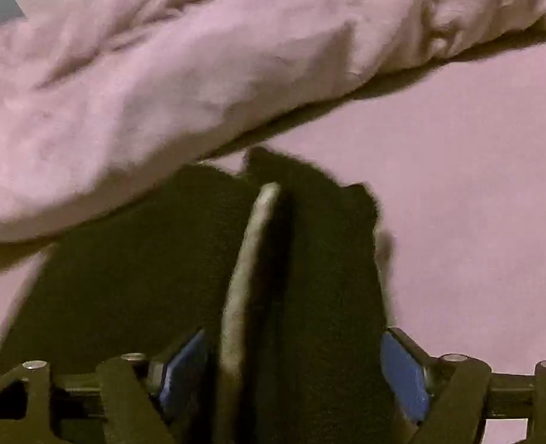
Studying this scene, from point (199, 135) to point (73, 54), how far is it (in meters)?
0.415

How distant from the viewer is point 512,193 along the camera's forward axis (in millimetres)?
238

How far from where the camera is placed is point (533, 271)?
0.201 meters

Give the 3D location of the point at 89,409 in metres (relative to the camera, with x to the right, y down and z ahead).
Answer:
(-0.038, 0.038, 0.081)

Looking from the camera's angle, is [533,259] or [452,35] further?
[452,35]

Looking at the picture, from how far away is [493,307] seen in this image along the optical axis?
0.657ft

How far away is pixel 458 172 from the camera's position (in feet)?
0.883

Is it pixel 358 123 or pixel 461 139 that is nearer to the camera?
pixel 461 139

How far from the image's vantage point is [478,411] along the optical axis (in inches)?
2.67

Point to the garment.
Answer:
(317, 306)

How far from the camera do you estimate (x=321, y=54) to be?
35.3cm

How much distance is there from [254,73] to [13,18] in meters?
2.076

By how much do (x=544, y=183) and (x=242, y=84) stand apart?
25.2 centimetres

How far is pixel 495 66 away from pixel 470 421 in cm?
33.9

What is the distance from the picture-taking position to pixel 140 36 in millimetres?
599

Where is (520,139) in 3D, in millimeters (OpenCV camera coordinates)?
(163, -56, 261)

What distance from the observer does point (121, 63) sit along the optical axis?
0.436 meters

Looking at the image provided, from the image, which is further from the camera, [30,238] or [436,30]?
[30,238]
